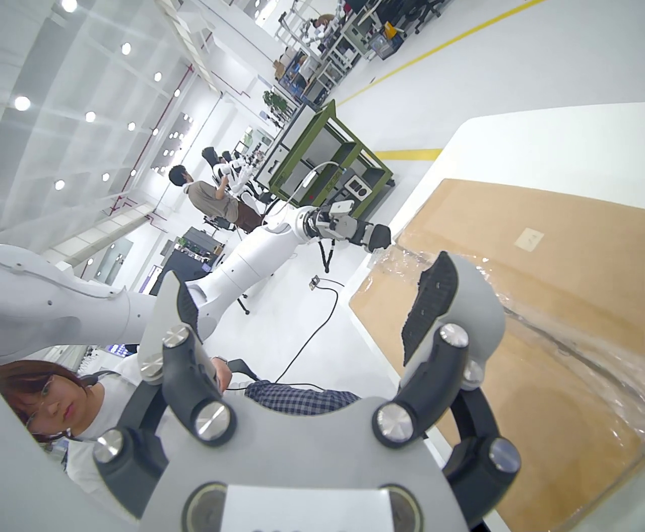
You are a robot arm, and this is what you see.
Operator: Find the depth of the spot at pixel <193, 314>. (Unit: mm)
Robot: 98
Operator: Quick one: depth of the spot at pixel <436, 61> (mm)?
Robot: 2170
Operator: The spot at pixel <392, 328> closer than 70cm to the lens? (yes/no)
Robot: yes
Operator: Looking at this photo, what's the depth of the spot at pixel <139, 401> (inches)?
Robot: 2.7
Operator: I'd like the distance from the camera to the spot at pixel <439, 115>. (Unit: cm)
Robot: 174.7
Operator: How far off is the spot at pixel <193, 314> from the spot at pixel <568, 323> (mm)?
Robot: 252
